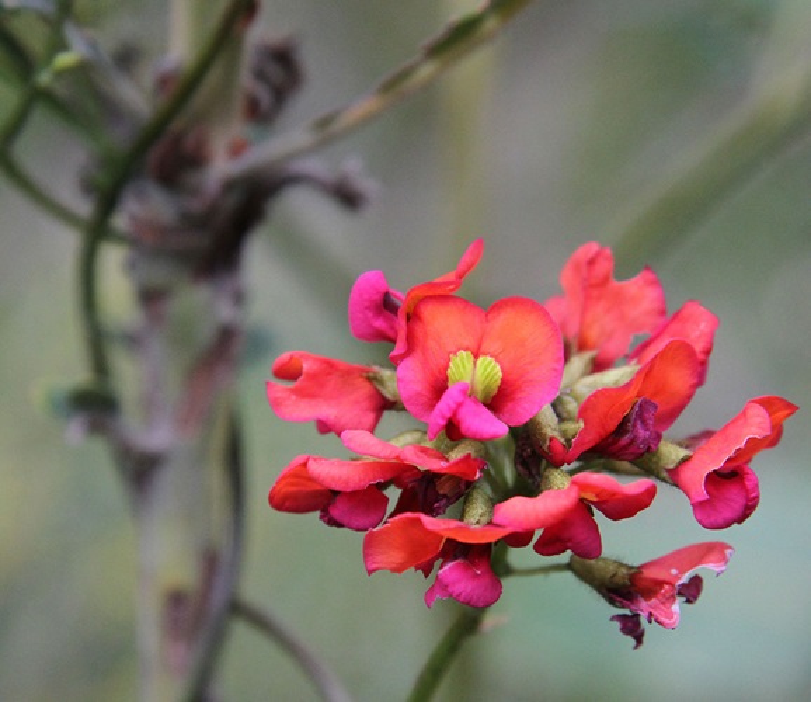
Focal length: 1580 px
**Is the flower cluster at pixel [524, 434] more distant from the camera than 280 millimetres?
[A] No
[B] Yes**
[A] No

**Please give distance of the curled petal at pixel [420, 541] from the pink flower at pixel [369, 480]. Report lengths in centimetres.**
0.6 centimetres

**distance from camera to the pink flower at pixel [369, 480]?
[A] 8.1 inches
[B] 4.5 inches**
[B] 4.5 inches

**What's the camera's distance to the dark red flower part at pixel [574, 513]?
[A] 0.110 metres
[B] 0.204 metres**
[A] 0.110 metres

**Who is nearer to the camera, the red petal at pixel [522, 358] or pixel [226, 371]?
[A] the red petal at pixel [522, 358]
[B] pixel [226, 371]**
[A] the red petal at pixel [522, 358]

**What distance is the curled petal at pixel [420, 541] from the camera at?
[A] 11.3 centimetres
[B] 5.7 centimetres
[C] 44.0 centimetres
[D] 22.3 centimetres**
[A] 11.3 centimetres

